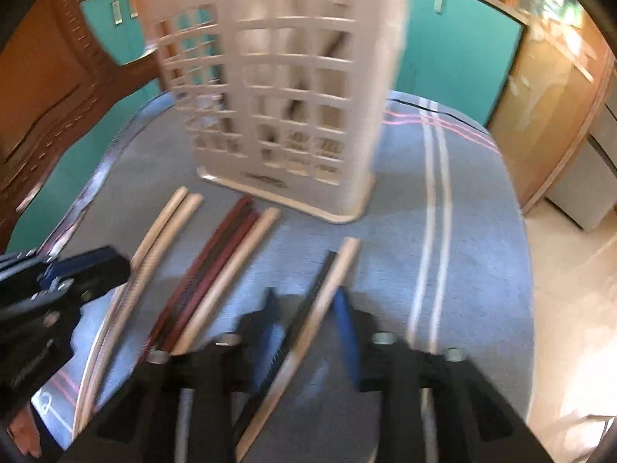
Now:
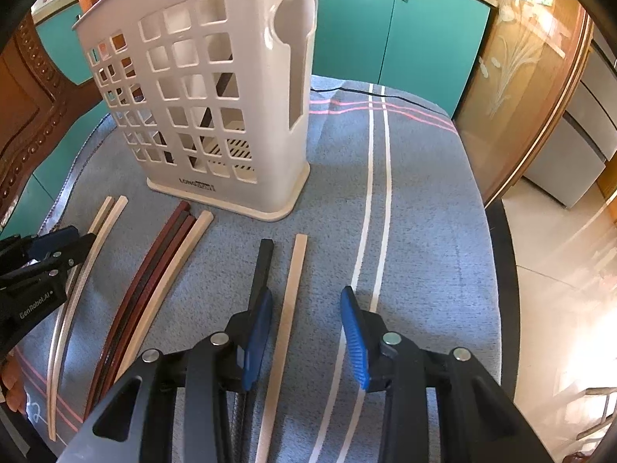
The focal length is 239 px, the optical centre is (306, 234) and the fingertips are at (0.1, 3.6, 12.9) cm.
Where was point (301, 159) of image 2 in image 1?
[370, 166]
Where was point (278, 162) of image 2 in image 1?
[362, 166]
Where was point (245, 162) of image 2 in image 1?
[331, 162]
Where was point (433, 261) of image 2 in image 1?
[485, 273]
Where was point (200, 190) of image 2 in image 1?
[265, 185]
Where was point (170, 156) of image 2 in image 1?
[237, 147]
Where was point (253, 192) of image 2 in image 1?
[330, 193]
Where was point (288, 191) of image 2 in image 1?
[359, 196]
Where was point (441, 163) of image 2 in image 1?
[488, 181]
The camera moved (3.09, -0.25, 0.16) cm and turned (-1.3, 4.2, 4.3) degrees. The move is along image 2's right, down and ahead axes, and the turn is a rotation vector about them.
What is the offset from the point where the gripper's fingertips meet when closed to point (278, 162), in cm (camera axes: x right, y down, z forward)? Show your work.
In image 1: (362, 166)
Lens distortion: small
With the camera's turn undone = (362, 166) rotated by (1.3, -4.2, -4.3) degrees = (339, 158)
Shift in x = 339 - 278 = 61 px
Pixels from centre = 339 - 306 = 33 px
Depth = (focal length * move right - pixels from centre * move ahead) / shift = (239 * 3.09 - 33 * 0.16) / 61 = (738.51 - 5.28) / 61 = 733.23 / 61 = 12.0 cm
Right of the camera ≈ -1.5 cm
Down from the camera ≈ -3.8 cm
From the fingertips = (right, down, depth) - fingertips = (-1.5, -3.8, 12.0) - (0.1, 3.6, 12.9) = (-1.6, -7.4, -0.9) cm
Is that point where the fingertips would close? no
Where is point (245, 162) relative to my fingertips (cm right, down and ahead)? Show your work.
In image 1: (331, 162)
Lens distortion: small
With the camera's turn undone = (331, 162) rotated by (1.3, -4.2, -4.3) degrees = (308, 155)
Shift in x = 308 - 245 = 63 px
Pixels from centre = 308 - 306 = 2 px
Depth = (focal length * move right - pixels from centre * move ahead) / shift = (239 * 3.09 - 2 * 0.16) / 63 = (738.51 - 0.32) / 63 = 738.19 / 63 = 11.7 cm
Right of the camera ≈ -3.2 cm
Down from the camera ≈ -3.7 cm
From the fingertips = (right, down, depth) - fingertips = (-3.2, -3.7, 11.7) - (0.1, 3.6, 12.9) = (-3.3, -7.3, -1.2) cm
Is that point where the fingertips would close? no
